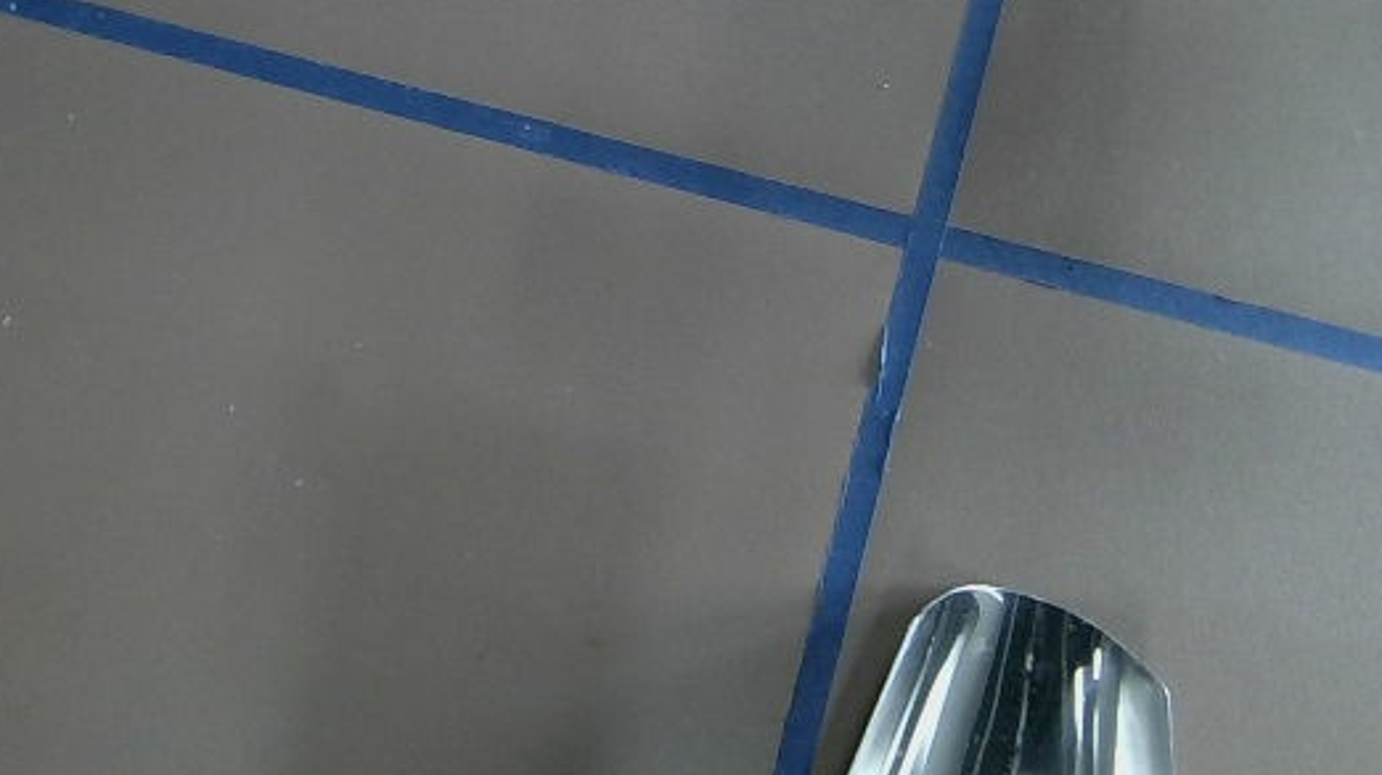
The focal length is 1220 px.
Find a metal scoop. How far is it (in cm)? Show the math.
Location: (1012, 773)
Edges: (859, 749), (1171, 749)
Span in the image = 1171 − 859 = 312 px
True span ≈ 8.4 cm
Distance from the camera = focal length × true span ÷ span in the image = 1220 × 8.4 ÷ 312 = 32.8 cm
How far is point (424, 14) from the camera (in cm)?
37.6
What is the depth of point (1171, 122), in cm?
36.6
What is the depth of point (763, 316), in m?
0.361
